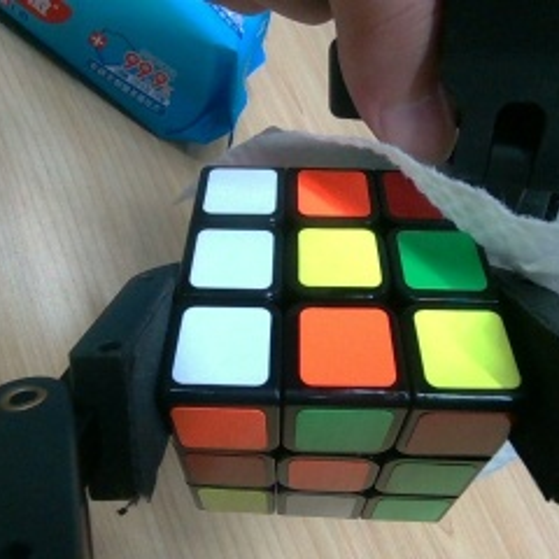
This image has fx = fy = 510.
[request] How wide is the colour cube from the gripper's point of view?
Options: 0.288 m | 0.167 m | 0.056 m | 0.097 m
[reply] 0.056 m
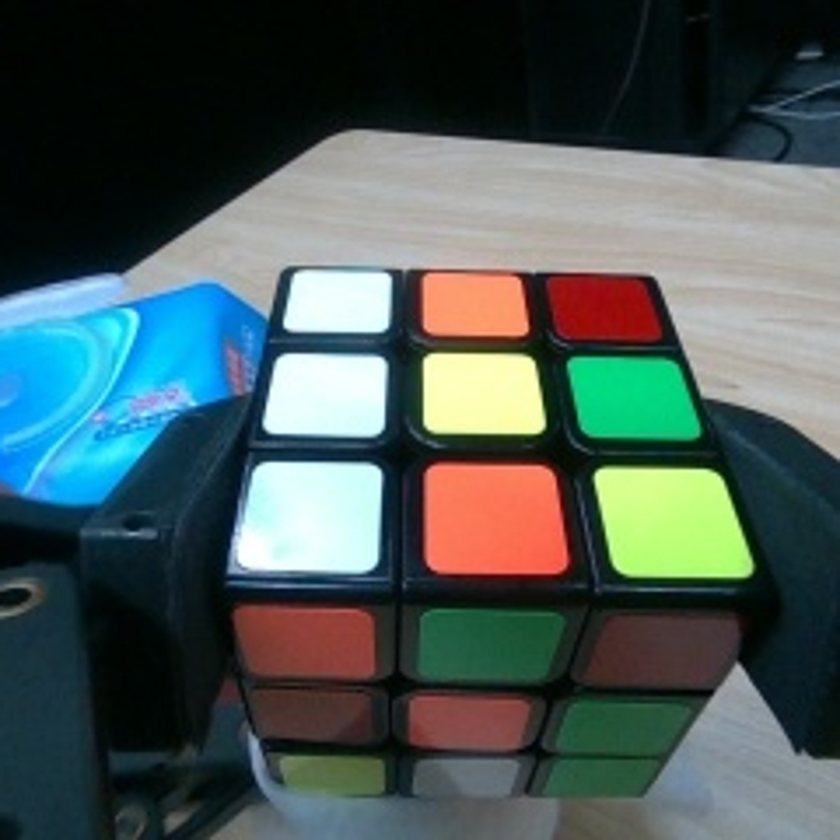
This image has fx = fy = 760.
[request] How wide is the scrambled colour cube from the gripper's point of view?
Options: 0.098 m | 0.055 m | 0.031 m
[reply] 0.055 m
